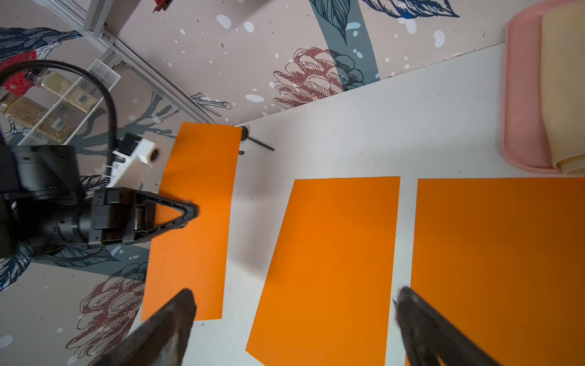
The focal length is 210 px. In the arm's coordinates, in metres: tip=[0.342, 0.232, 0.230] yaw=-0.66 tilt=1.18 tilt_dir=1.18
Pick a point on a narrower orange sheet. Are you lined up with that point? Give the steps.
Narrower orange sheet: pixel (324, 308)
Where the gripper would land if lowered vertically: (392, 327)
Gap right in the picture ~ -0.088 m
Gap up in the picture ~ 0.023 m
Picture right, in the arm's axes = (cos(yaw), sin(yaw)) = (cos(-0.66), sin(-0.66)) = (0.790, -0.613)
Picture up, in the arm's axes = (-sin(yaw), cos(yaw)) = (0.613, 0.790)
Move = gap right * picture right + gap up * picture up = -0.088 * (0.790, -0.613) + 0.023 * (0.613, 0.790) = (-0.055, 0.072) m
Goal = tip + move = (0.342, 0.232) + (-0.055, 0.072) = (0.287, 0.304) m
Length of the move = sqrt((-0.055)**2 + 0.072**2) = 0.091 m
Lined up (within 0.02 m)? 0.091 >= 0.02, so no
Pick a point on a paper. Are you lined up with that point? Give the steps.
Paper: pixel (498, 261)
Where the gripper would land if lowered vertically: (392, 327)
Gap right in the picture ~ 0.123 m
Gap up in the picture ~ 0.052 m
Picture right, in the arm's axes = (cos(yaw), sin(yaw)) = (cos(-0.66), sin(-0.66)) = (0.790, -0.613)
Picture up, in the arm's axes = (-sin(yaw), cos(yaw)) = (0.613, 0.790)
Move = gap right * picture right + gap up * picture up = 0.123 * (0.790, -0.613) + 0.052 * (0.613, 0.790) = (0.129, -0.034) m
Goal = tip + move = (0.342, 0.232) + (0.129, -0.034) = (0.471, 0.198) m
Length of the move = sqrt(0.129**2 + (-0.034)**2) = 0.133 m
Lined up (within 0.02 m)? 0.133 >= 0.02, so no
